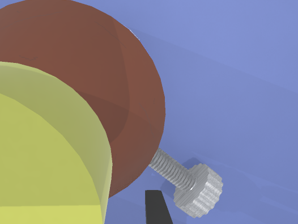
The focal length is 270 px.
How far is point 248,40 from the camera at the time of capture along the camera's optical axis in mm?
149

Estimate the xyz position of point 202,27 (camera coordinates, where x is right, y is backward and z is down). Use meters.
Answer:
(0.029, -0.146, -0.045)

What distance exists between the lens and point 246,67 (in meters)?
0.15

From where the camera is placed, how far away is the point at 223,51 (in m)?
0.15

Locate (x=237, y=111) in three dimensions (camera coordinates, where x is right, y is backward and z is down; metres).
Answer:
(0.051, -0.160, 0.000)

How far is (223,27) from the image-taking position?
0.481 feet

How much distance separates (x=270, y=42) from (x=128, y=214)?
13.4cm

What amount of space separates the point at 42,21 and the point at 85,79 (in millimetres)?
16

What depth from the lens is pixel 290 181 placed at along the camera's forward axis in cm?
17.5

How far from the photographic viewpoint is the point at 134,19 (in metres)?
0.14

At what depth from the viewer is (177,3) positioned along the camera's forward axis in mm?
142

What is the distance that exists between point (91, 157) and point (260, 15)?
0.478 ft

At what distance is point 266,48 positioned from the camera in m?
0.15

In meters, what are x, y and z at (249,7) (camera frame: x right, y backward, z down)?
(0.053, -0.144, -0.055)

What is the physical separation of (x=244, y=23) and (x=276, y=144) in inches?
2.95

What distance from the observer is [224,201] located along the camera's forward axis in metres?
0.18

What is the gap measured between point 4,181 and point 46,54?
22 mm
